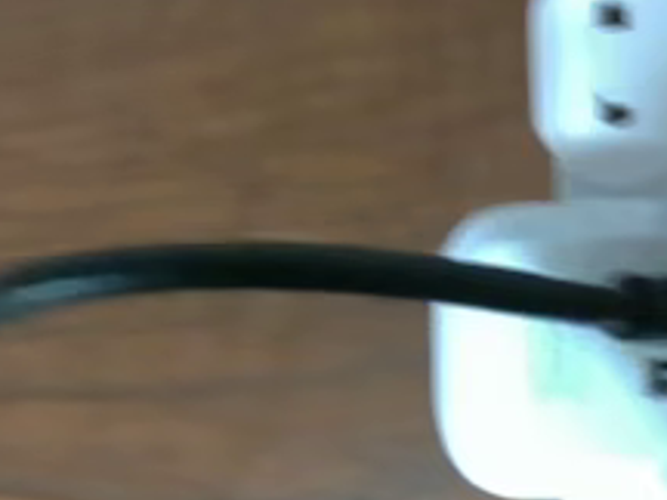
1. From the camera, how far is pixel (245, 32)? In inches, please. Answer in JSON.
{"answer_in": 10.3}
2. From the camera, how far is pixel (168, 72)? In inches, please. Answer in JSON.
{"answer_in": 10.7}
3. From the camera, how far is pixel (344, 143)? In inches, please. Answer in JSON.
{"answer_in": 9.7}
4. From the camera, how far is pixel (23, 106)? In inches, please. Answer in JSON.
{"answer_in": 11.6}
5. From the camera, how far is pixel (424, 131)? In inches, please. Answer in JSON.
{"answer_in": 9.3}
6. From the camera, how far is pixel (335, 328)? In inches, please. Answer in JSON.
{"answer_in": 9.6}
